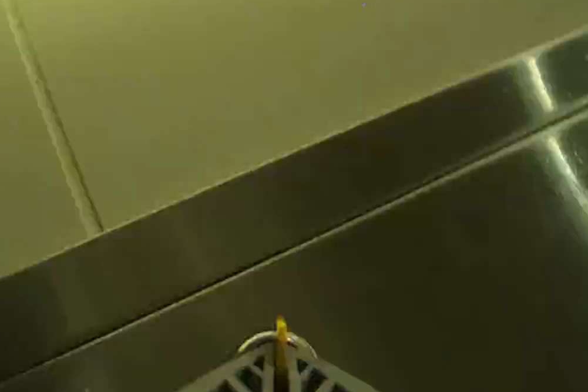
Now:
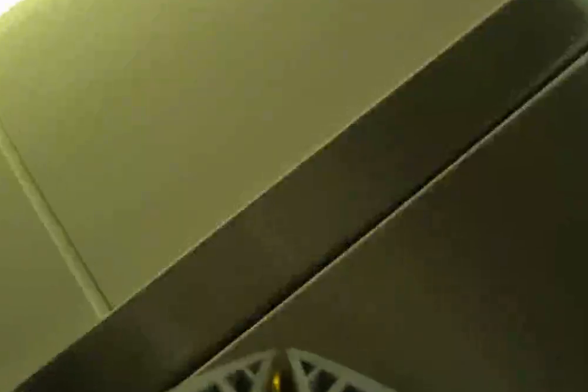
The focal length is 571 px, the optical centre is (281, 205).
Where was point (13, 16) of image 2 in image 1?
out of view
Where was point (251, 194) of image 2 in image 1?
[258, 159]
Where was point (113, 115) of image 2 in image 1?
[139, 53]
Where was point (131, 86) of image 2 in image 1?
[163, 32]
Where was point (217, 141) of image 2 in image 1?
[235, 104]
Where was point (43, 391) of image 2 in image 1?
[14, 291]
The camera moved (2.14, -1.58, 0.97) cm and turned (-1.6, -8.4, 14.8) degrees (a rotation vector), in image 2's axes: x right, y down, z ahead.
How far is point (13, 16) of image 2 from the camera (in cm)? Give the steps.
In image 1: out of view, so can't triangulate
Depth by eye ~ 19.7 cm
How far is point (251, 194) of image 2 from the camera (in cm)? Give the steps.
In image 1: (258, 159)
Lens distortion: small
Corrected for the turn = (258, 159) rotated by (1.6, 8.4, -14.8) degrees = (328, 140)
Parallax in x = 328 - 251 = 77 px
Pixels from centre = 328 - 281 = 47 px
Depth = (focal length * move right - pixels from centre * move ahead) / parallax = (571 * 2.14 - 47 * 0.97) / 77 = (1221.94 - 45.59) / 77 = 1176.35 / 77 = 15.3 cm
